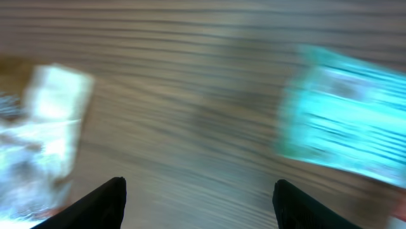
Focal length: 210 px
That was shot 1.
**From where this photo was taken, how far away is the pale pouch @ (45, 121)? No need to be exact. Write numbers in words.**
nineteen centimetres

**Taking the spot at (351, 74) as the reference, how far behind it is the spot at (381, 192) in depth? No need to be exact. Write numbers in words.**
three centimetres

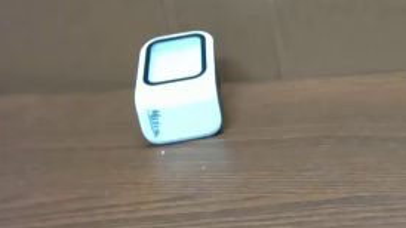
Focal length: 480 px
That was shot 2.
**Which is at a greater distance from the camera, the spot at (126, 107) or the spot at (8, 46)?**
the spot at (8, 46)

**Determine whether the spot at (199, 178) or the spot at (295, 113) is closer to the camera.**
the spot at (199, 178)

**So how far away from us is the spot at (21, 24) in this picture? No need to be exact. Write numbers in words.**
seventy-six centimetres

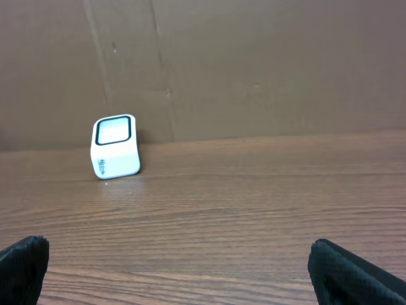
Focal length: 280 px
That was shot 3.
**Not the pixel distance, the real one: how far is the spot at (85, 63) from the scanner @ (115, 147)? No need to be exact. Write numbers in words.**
twenty-three centimetres

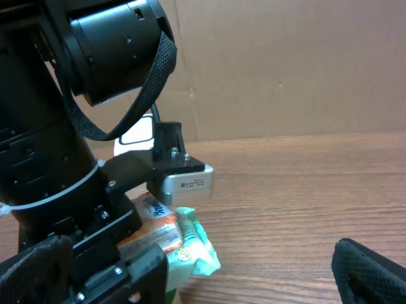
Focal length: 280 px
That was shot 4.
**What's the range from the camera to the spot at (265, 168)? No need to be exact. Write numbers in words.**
fifty centimetres

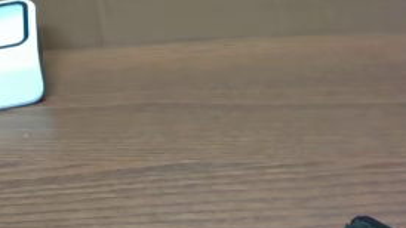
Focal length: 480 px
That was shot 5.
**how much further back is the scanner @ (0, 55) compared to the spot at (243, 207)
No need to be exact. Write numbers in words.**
eleven centimetres

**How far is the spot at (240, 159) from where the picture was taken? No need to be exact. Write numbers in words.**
forty-two centimetres

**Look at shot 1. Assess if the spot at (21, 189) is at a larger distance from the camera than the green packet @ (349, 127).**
yes

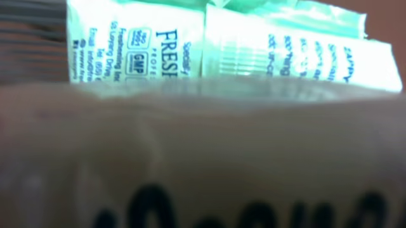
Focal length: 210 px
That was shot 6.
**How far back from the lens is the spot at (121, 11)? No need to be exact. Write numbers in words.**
eight centimetres

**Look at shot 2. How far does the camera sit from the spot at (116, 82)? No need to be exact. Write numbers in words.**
seventy-five centimetres

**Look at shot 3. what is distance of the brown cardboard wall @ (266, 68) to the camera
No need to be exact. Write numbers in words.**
fifty-six centimetres

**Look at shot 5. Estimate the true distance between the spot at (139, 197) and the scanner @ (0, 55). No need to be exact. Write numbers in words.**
twenty-three centimetres

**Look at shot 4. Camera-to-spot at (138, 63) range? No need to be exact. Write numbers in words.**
sixteen centimetres

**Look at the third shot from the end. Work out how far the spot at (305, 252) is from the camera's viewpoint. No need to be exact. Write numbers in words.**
thirty-two centimetres

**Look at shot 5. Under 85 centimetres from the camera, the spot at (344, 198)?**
yes

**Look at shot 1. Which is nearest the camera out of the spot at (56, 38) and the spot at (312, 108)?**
the spot at (312, 108)

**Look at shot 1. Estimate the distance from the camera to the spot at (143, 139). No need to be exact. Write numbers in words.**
nineteen centimetres

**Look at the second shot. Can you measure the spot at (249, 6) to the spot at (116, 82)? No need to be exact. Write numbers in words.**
twenty-five centimetres

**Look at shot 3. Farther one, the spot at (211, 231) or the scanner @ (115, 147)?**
the scanner @ (115, 147)

